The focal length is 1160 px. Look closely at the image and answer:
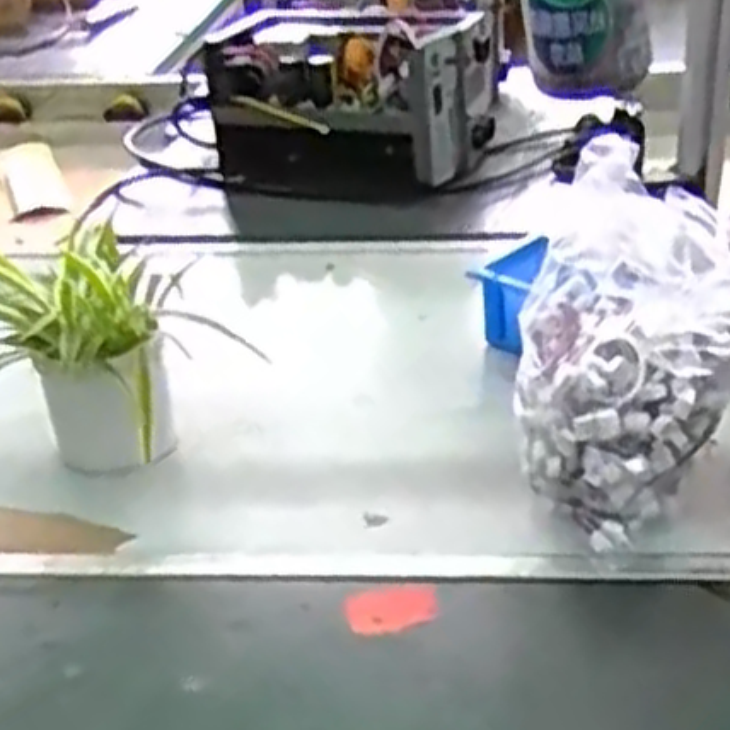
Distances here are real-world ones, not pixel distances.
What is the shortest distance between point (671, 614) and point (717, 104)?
547 millimetres

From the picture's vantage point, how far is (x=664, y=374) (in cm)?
72.7

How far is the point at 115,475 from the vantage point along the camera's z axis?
89.9 centimetres

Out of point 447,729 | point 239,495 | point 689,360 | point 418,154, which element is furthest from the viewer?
point 418,154

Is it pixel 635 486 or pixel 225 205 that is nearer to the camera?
pixel 635 486

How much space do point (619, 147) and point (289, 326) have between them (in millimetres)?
669

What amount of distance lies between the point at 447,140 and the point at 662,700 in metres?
0.758

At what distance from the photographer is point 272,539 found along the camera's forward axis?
79.5cm

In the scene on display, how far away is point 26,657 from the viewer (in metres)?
0.714

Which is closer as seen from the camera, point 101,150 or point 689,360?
point 689,360

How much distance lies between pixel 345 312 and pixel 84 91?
1.935ft

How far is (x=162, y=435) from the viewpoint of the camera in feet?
2.906

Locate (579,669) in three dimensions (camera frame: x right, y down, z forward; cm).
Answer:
(12.8, 18.3, 68.0)

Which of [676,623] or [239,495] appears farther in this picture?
[239,495]

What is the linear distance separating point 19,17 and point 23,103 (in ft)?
1.742

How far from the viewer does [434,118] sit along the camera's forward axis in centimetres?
123.3

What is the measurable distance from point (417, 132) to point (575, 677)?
738 millimetres

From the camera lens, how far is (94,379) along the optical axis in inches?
33.27

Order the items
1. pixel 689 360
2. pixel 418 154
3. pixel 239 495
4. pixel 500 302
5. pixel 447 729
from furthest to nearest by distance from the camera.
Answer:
pixel 418 154, pixel 500 302, pixel 239 495, pixel 689 360, pixel 447 729

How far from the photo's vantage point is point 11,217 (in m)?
1.658

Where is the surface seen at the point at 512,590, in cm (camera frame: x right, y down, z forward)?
(9.6, 14.7, 74.0)

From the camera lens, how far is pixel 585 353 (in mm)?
750

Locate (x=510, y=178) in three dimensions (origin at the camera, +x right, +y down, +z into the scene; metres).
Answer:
(0.163, -0.208, 1.300)
